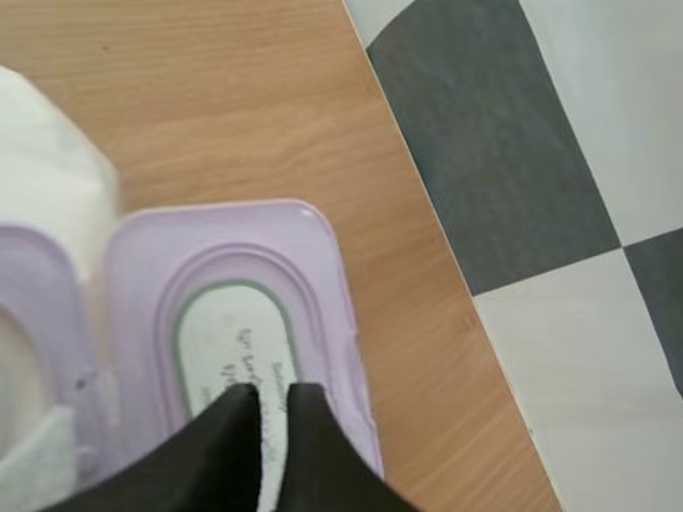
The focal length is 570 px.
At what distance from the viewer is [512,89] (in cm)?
26.8

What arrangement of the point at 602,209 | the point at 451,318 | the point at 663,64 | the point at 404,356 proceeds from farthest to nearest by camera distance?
the point at 451,318
the point at 404,356
the point at 602,209
the point at 663,64

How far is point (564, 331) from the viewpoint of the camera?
0.279 metres

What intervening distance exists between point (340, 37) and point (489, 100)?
0.297 ft

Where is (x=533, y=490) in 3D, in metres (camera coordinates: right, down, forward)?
(0.099, 0.121, 0.293)

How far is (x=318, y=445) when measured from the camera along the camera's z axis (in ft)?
0.277

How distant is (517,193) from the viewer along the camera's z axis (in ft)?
0.918

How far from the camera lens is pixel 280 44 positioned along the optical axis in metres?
0.284

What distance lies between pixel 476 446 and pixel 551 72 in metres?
0.180

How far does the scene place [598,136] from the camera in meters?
0.245

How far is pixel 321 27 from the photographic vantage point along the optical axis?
0.303m

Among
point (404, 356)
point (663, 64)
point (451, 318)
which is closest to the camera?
point (663, 64)

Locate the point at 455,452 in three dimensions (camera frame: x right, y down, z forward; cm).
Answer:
(5.4, 9.4, 27.2)

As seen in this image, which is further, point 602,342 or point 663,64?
point 602,342

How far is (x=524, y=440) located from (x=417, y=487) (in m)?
0.077

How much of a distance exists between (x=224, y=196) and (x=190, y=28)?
0.269ft

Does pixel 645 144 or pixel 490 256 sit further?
pixel 490 256

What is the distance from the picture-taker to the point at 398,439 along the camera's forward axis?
25.6cm

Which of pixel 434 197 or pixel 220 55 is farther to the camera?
pixel 434 197

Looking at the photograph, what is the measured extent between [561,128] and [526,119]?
0.059ft

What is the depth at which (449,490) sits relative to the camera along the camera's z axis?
10.41 inches

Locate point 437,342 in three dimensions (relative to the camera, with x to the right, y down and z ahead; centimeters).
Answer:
(4.8, 4.3, 28.6)

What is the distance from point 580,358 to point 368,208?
4.97 inches
